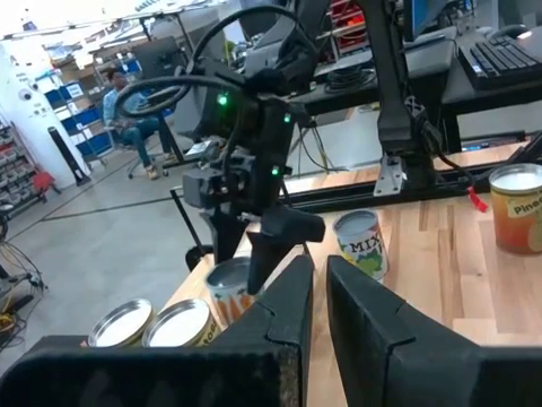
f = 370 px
Q: Roughly how far is the spot at pixel (487, 109) from the spot at pixel (75, 331) in the actual scene?
A: 261.1 centimetres.
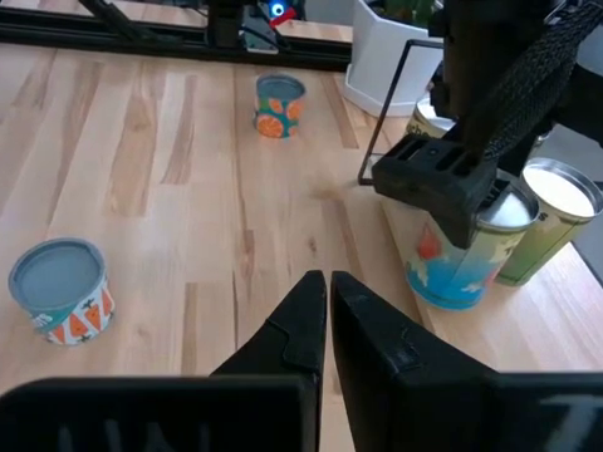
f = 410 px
Q: Roughly how far is the spot at pixel (525, 26) from the spot at pixel (255, 21) in the actual scene?
A: 53.9 centimetres.
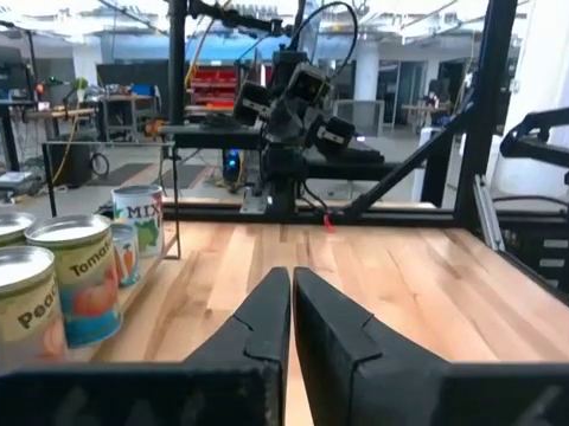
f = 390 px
Q: Roughly how far is the spot at pixel (452, 51) from the spot at pixel (103, 33) in the actual scene?
A: 424.8 centimetres.
